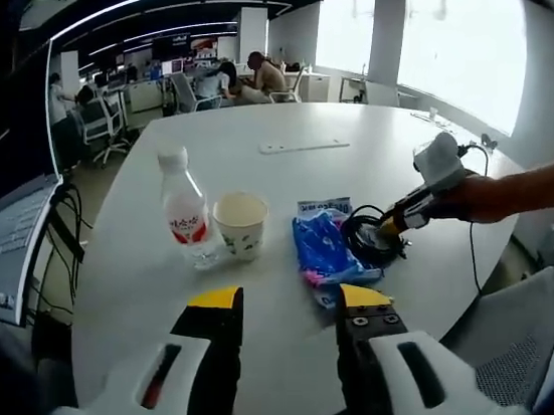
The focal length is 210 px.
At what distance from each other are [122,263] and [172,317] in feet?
0.464

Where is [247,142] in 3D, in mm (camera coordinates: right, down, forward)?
(-93, -203, 636)

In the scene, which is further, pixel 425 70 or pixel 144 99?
pixel 144 99

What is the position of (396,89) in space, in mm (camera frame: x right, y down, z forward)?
(1070, -1052, 1472)

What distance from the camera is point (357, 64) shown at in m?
2.925

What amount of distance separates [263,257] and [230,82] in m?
2.641

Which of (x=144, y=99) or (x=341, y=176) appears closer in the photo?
(x=341, y=176)

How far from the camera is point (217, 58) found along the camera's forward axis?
4.971m

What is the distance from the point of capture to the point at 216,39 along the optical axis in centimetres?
464.1

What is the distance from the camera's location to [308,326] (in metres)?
0.228

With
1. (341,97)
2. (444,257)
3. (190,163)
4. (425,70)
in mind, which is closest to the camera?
(444,257)

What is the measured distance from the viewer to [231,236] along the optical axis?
26.5 centimetres

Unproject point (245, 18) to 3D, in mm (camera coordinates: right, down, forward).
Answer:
(-937, -4976, 3921)

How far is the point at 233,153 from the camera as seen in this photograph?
0.573 metres

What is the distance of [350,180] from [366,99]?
1.264m

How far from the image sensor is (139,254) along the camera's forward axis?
29.6 cm

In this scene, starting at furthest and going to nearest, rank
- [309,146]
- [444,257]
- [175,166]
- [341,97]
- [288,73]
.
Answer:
[341,97]
[288,73]
[309,146]
[444,257]
[175,166]

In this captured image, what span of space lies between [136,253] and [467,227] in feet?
2.222

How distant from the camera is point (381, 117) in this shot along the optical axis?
1.010 metres

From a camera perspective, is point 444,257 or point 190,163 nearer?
point 444,257

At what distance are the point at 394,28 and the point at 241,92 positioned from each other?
239.2cm

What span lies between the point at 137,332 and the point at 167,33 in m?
7.152

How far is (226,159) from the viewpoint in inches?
21.58
